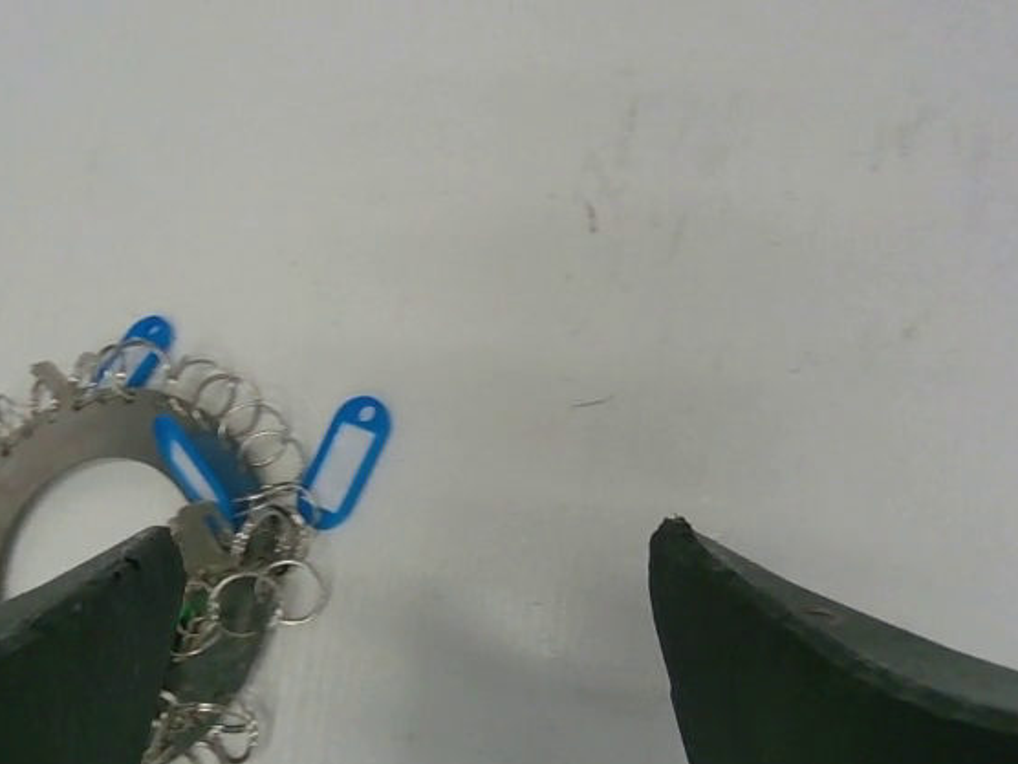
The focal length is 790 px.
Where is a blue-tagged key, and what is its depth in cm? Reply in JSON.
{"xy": [357, 435], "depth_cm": 27.7}
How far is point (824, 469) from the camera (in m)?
0.234
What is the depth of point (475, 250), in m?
0.289
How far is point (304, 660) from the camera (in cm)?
25.7
